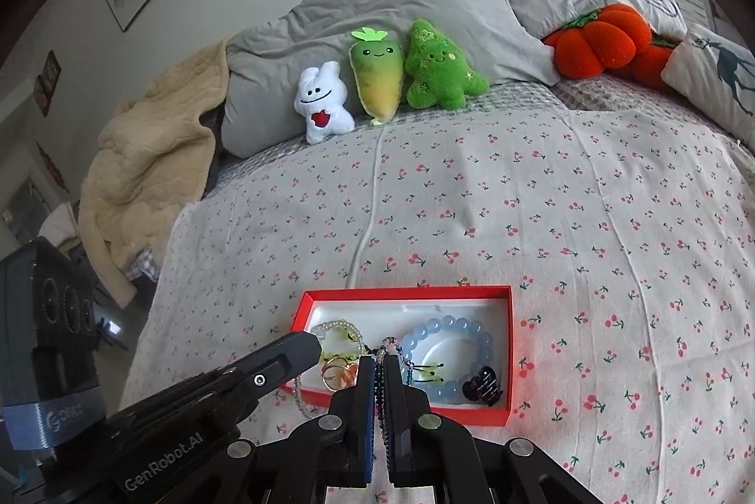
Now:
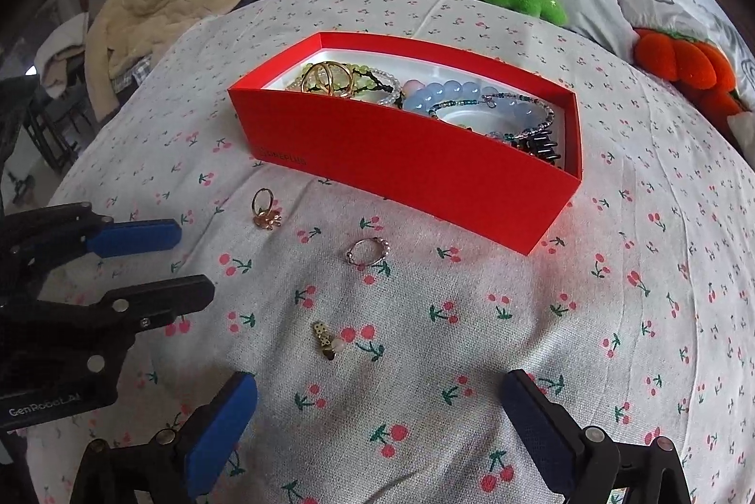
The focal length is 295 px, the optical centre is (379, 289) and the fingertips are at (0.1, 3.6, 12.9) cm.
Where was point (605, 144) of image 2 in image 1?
[556, 270]
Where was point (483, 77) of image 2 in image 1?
[440, 301]
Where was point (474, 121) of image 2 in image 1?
[443, 352]
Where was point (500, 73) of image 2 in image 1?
[450, 293]
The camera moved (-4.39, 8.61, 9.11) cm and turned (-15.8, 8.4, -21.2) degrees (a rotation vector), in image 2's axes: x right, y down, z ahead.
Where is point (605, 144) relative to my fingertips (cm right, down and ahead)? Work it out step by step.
In image 1: (556, 270)
Lens distortion: too large to triangulate
Estimated depth: about 16.1 cm
Right of the camera: about 17.9 cm
Down from the camera: about -11.5 cm
From the fingertips = (right, down, depth) - fingertips = (17.9, -11.5, 16.1) - (0.1, 3.6, 12.9) = (17.8, -15.1, 3.2) cm
Would closing now pinch that exact spot? no
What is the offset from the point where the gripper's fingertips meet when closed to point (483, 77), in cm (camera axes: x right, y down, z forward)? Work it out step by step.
In image 1: (440, 301)
Lens distortion: too large to triangulate
Estimated depth: about 13.7 cm
Right of the camera: about 6.3 cm
Down from the camera: about -12.9 cm
From the fingertips = (right, down, depth) - fingertips = (6.3, -12.9, 13.7) - (0.1, 3.6, 12.9) = (6.2, -16.5, 0.8) cm
Would closing now pinch that exact spot? no
